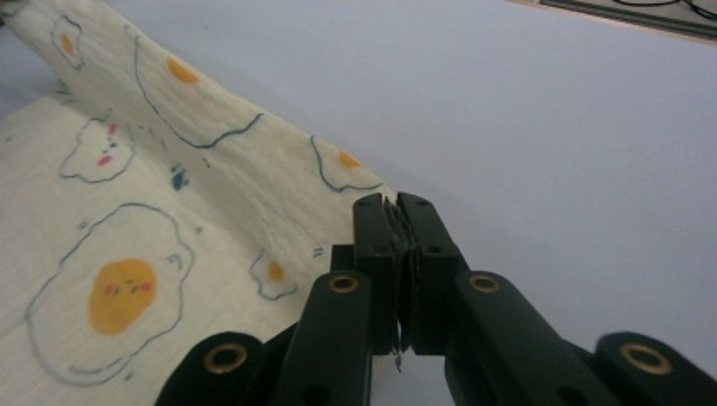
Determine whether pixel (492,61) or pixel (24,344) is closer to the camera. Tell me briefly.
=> Between pixel (492,61) and pixel (24,344), the one closer to the camera is pixel (24,344).
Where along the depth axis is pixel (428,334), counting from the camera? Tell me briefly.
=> Seen from the camera, pixel (428,334) lies at a depth of 7.8cm.
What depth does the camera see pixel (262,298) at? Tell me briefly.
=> The camera sees pixel (262,298) at a depth of 16.3cm.
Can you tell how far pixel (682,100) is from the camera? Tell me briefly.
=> The z-distance from the camera to pixel (682,100) is 21.1cm.
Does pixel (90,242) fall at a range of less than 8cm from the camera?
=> no
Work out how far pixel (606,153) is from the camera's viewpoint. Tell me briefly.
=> The camera is separated from pixel (606,153) by 19.7cm.
